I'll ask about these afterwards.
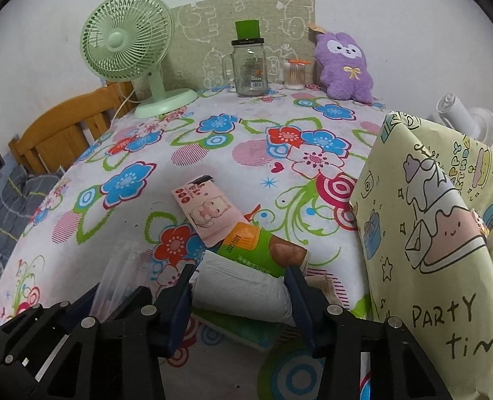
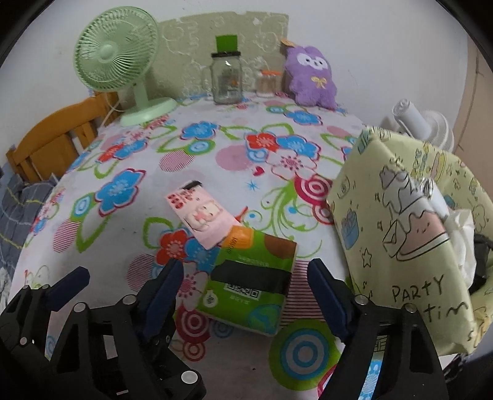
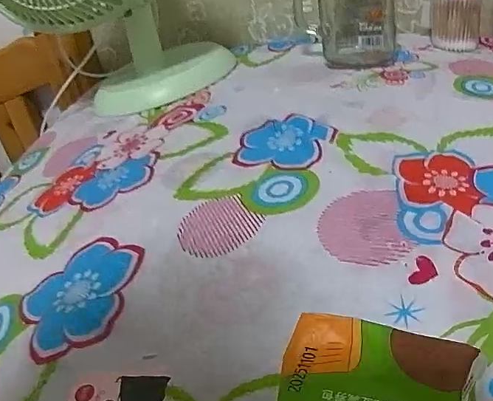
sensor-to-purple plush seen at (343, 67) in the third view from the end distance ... 0.378 m.
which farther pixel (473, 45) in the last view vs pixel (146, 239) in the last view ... Pixel (473, 45) in the last view.
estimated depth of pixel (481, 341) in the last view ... 0.164 m.
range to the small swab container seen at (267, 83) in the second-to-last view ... 0.431 m.
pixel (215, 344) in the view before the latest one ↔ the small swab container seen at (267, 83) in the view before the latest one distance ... 0.553 m.
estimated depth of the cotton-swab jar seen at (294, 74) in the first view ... 0.447 m.
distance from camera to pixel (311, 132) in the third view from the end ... 0.292 m.
